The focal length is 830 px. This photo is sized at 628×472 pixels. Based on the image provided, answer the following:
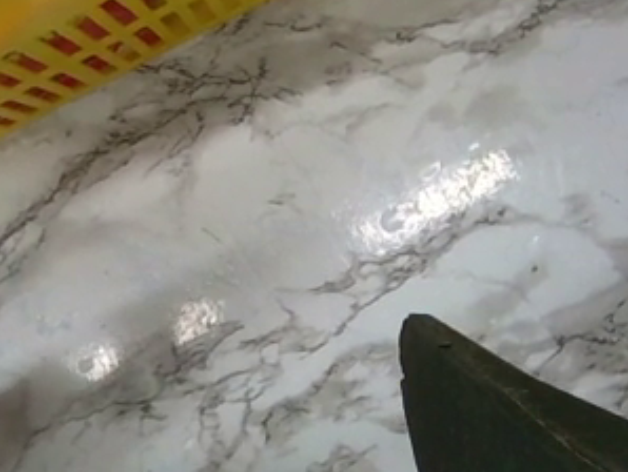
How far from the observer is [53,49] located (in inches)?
13.96

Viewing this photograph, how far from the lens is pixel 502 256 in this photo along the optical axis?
0.415m

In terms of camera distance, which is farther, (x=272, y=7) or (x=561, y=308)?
(x=272, y=7)

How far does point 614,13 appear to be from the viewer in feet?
1.376

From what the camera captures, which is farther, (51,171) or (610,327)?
(51,171)

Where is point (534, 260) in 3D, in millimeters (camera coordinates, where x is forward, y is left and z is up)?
(413, -103, -11)

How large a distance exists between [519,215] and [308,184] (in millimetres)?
103

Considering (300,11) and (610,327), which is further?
(300,11)

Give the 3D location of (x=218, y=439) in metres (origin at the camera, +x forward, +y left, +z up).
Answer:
(0.421, 0.050, -0.104)

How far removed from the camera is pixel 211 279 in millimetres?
429

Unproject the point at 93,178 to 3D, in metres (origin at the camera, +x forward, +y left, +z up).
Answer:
(0.441, 0.120, 0.032)

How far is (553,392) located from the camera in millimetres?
105

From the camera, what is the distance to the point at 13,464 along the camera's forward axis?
16.97 inches

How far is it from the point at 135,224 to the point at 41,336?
0.264 feet

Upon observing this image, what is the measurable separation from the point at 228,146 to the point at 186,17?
0.073 m

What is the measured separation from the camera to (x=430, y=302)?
41.6cm

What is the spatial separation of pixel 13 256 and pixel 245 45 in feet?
0.562

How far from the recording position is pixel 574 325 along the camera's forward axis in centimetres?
40.8

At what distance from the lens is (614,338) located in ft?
1.333

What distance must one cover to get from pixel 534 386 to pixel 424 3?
0.351 meters

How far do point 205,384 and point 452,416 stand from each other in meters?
0.318
